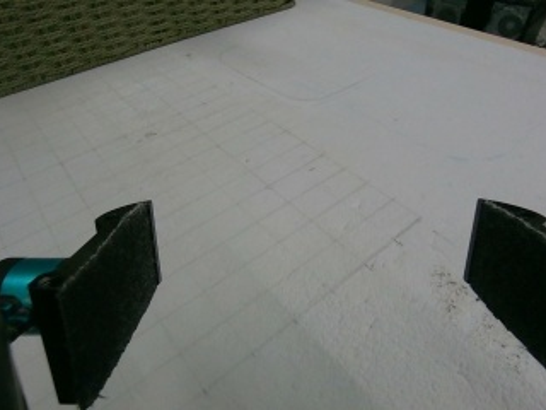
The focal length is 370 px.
The range from the camera to the surface at [149, 236] is 9.7 cm.
The range from the camera to the surface at [168, 113] is 30.4 cm.
The range from the camera to the surface at [118, 243] is 7.9 cm.
